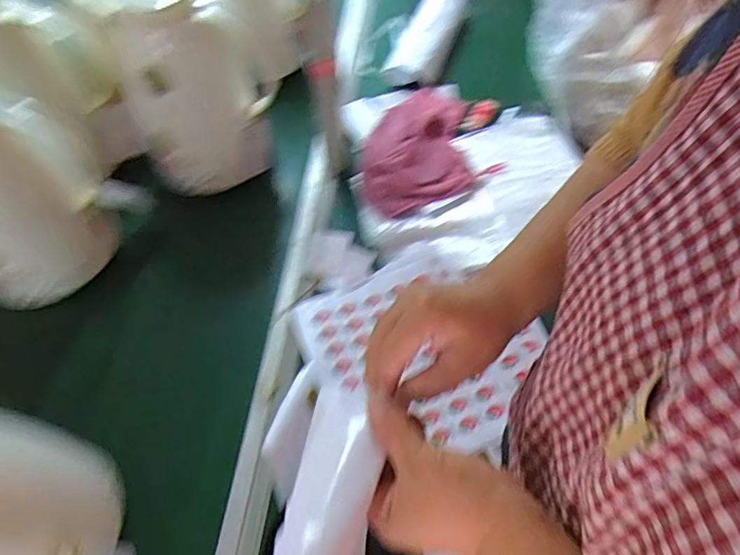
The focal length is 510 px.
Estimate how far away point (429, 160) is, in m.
0.722
